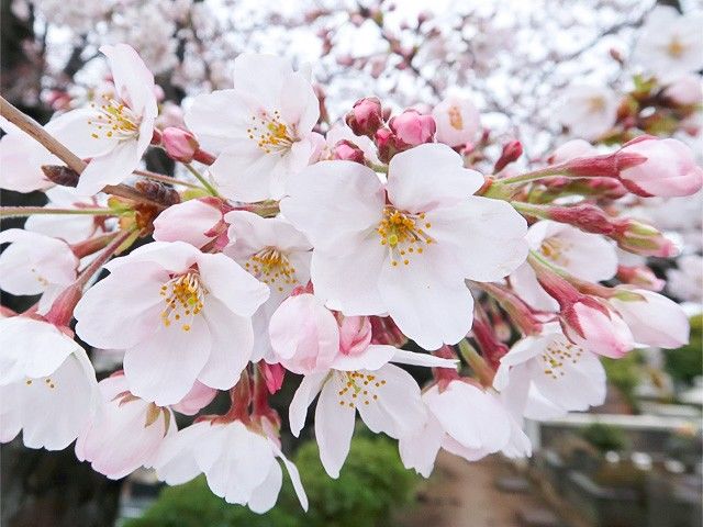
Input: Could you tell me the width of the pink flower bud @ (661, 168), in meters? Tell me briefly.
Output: The physical width of the pink flower bud @ (661, 168) comes out to 0.009 meters.
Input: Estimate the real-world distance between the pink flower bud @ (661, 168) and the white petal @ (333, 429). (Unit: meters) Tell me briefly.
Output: The distance of the pink flower bud @ (661, 168) from the white petal @ (333, 429) is about 0.067 meters.
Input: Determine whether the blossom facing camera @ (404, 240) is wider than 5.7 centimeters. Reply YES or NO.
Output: NO
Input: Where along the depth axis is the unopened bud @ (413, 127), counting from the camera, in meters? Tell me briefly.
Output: Looking through the camera, the unopened bud @ (413, 127) is about 0.130 meters away.
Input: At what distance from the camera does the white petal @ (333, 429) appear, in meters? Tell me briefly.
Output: The range from the camera to the white petal @ (333, 429) is 0.149 meters.
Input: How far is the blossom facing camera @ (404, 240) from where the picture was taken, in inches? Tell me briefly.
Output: From where the picture was taken, the blossom facing camera @ (404, 240) is about 5.4 inches away.
